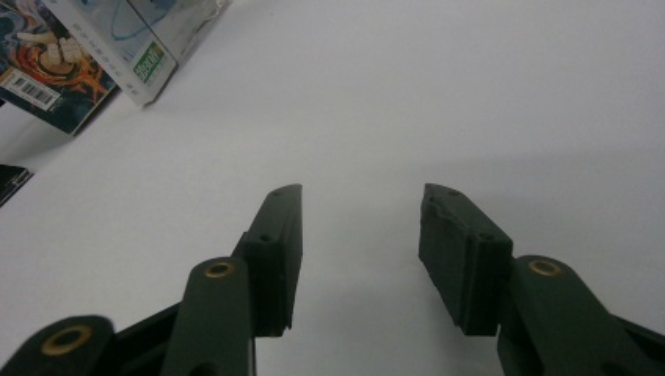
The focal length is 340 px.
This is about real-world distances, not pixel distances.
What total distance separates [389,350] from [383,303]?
1.5 centimetres

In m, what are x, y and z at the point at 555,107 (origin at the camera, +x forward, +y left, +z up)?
(0.138, -0.091, 0.033)

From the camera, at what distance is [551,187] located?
11.9 centimetres

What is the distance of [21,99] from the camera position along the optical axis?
0.294m

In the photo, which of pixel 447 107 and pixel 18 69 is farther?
pixel 18 69

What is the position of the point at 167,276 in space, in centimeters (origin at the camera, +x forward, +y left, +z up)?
(16.4, 8.0, -4.3)

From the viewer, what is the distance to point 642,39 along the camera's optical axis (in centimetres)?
14.1

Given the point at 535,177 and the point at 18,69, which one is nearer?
the point at 535,177

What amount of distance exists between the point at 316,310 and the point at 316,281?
12mm

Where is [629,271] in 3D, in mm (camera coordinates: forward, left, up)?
(96, -84, -24)

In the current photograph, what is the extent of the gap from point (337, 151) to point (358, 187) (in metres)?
0.028

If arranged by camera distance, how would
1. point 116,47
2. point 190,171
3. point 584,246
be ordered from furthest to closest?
point 116,47 > point 190,171 > point 584,246

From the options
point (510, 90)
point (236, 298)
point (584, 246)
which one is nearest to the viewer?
point (236, 298)

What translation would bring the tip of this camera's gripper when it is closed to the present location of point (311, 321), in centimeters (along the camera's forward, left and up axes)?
(1.0, 1.6, -4.2)

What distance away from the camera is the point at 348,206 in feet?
0.486

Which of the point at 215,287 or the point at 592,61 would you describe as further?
the point at 592,61

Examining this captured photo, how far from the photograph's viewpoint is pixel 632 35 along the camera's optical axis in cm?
14.5

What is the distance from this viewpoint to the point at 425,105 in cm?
16.7

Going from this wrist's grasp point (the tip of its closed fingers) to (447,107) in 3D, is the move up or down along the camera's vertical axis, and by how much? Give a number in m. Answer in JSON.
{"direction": "up", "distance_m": 0.045}

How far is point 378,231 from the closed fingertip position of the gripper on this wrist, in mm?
27

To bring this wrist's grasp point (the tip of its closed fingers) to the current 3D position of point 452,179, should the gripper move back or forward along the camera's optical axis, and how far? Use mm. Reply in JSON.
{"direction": "forward", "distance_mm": 24}

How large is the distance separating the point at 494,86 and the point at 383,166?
2.53 inches

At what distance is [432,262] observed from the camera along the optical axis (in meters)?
0.091

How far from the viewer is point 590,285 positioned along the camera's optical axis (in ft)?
0.319

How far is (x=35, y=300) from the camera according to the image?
0.193 m

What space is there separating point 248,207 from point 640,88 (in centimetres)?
17.1

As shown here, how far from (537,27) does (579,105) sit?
6.0cm
